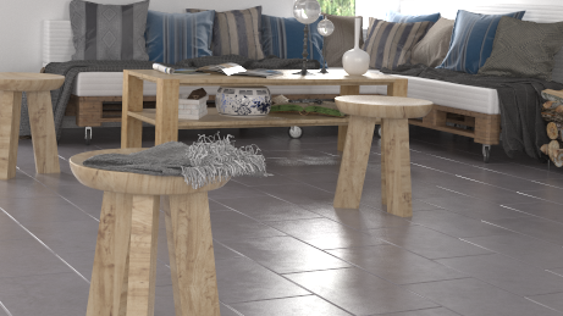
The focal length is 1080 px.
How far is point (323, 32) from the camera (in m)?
6.125
